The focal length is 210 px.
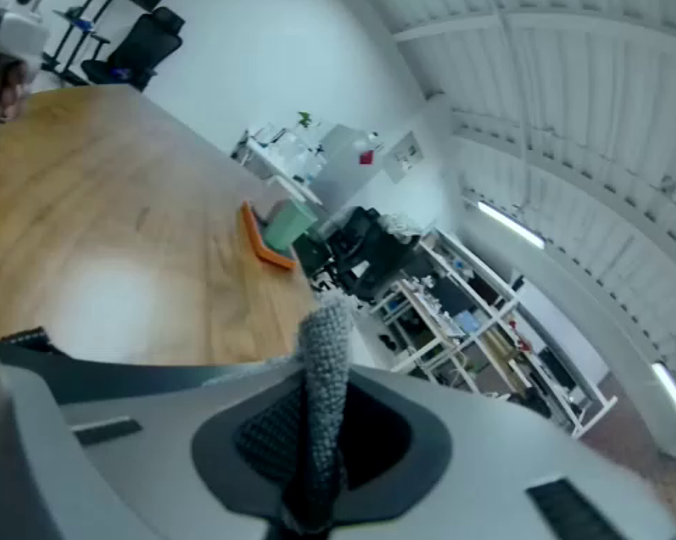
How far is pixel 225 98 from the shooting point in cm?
151.1

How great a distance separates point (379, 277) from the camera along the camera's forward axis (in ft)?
6.063

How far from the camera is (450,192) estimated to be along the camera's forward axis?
3558 mm

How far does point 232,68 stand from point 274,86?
0.450 m

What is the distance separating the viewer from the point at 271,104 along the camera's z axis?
1728 mm

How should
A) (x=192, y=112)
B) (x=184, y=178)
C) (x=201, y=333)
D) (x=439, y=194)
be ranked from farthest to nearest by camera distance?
(x=439, y=194)
(x=192, y=112)
(x=184, y=178)
(x=201, y=333)

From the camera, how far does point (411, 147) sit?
268.5 cm

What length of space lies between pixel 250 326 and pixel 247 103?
2.328 m

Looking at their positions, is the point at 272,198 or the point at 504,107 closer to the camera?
the point at 272,198

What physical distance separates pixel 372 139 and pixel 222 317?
2.270 m

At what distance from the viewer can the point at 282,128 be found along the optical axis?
1924 mm

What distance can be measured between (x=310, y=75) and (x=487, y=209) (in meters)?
3.132

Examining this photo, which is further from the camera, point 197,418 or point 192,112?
point 192,112

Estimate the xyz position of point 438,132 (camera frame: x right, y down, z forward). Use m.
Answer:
(1.526, -2.034, 2.661)

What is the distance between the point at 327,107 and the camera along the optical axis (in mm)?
1960

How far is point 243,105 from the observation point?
1.626 meters

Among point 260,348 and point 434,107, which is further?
point 434,107

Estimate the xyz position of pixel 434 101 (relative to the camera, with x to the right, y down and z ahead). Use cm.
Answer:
(136.2, -230.5, 231.0)

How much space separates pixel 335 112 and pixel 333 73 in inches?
17.15

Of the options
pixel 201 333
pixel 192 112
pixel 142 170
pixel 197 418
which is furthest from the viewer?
pixel 192 112

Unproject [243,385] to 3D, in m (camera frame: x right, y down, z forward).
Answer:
(-0.037, 0.047, 0.075)

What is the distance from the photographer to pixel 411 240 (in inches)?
69.48

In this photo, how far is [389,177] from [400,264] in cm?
166.1
